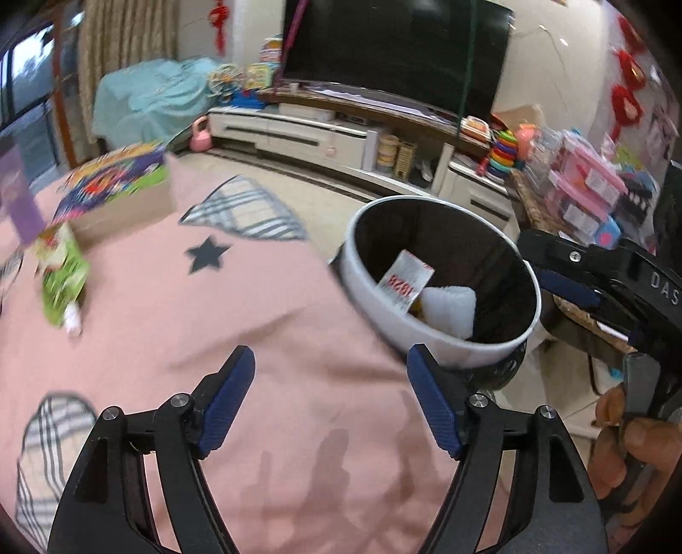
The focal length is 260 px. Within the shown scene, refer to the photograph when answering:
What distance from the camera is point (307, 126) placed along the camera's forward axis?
47.52 inches

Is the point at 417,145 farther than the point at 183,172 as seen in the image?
Yes

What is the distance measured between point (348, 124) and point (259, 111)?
57.8 centimetres

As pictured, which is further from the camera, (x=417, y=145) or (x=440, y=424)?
(x=417, y=145)

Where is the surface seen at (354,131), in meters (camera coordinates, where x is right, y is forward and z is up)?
(0.124, 1.130, 0.721)

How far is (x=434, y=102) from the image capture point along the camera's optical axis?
977 mm

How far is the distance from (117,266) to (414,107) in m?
1.38

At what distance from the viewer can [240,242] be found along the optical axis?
245 millimetres

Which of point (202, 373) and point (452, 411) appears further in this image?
point (202, 373)

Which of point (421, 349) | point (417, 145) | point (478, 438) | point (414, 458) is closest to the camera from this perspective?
point (478, 438)

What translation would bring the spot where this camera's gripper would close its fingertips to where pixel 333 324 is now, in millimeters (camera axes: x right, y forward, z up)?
(4, 55, 4)

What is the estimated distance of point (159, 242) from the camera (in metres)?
0.23

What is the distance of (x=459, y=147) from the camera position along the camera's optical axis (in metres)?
0.96

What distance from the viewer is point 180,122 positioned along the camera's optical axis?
1.32 meters

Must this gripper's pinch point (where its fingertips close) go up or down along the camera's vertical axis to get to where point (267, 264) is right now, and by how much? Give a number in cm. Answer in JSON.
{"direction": "up", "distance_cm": 4.9}

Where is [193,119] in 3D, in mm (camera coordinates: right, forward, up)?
(-921, 1376, 1098)

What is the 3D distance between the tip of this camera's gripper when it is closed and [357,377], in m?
0.05

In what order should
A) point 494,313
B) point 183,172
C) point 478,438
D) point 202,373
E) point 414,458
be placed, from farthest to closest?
point 183,172 → point 494,313 → point 202,373 → point 414,458 → point 478,438

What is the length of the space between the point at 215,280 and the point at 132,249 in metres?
0.12

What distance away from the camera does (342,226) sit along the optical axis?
111.1 cm

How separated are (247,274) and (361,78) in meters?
1.38

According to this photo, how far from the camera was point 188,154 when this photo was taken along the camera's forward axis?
1.56 metres

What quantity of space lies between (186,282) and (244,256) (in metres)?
0.06

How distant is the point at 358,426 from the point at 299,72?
1.65 m

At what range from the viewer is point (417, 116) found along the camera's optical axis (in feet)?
3.35

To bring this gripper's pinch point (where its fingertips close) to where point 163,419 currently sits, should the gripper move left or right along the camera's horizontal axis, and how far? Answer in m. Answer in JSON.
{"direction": "left", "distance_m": 0.049}

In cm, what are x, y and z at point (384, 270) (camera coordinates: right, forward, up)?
(6.9, 32.1, 1.2)
